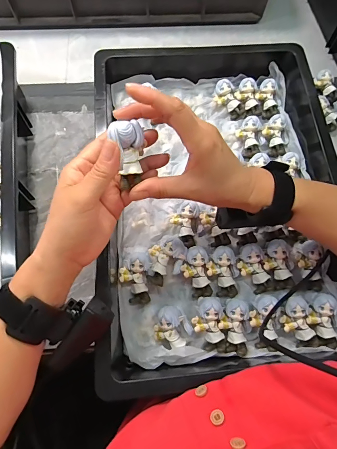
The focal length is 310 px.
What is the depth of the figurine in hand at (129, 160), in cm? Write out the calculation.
Opposite edges: (114, 121), (131, 188)
Physical size ≈ 6.3 cm
Size in the image = sqrt((131 - 114)^2 + (188 - 121)^2) = 69 px
Depth = focal length * physical size / size in the image = 310 * 6.3 / 69 = 28.3 cm
